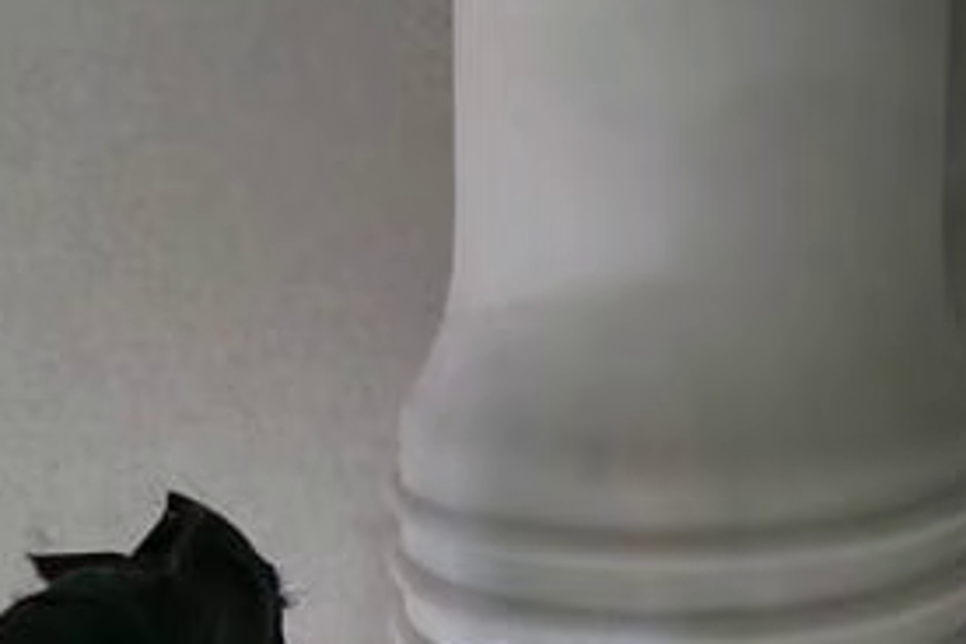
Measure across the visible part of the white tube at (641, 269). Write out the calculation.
True span ≈ 3.4 cm
Endpoints: (456, 269), (939, 269)
Apparent span = 939 − 456 = 483 px
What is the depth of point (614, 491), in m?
0.091
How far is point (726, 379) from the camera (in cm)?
9.1
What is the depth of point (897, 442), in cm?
9.3
